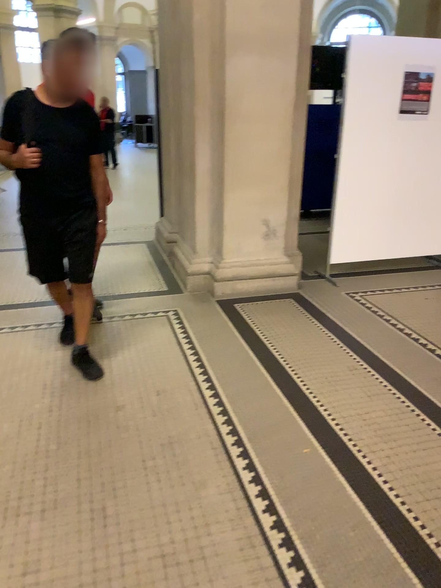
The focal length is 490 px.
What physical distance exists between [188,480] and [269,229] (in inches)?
95.0

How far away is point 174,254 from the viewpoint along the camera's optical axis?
165 inches

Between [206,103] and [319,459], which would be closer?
[319,459]

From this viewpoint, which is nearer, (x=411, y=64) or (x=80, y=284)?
(x=80, y=284)

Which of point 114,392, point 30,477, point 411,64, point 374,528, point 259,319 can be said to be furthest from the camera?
point 411,64

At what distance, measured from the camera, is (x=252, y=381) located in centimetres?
268

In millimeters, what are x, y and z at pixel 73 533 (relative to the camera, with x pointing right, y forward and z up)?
(-512, 1711, -860)

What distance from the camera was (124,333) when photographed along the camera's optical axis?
128 inches

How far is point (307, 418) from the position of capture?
2.37m

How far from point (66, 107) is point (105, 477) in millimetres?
1801

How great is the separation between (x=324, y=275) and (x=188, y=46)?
7.21ft

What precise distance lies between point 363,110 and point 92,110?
232cm

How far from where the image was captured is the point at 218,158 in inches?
148

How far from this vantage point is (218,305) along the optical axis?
369 cm

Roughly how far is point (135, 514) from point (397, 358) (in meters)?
1.84

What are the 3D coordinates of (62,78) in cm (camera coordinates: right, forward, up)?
(-76, 236, 101)

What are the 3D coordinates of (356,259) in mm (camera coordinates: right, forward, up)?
(1213, 4340, 249)

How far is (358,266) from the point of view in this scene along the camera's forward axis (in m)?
4.58

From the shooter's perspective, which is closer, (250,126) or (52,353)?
(52,353)

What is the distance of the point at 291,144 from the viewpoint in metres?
3.79

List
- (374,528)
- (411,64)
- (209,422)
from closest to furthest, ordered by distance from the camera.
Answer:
(374,528) < (209,422) < (411,64)

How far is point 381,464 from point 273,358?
3.26 ft

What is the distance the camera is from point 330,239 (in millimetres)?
4250
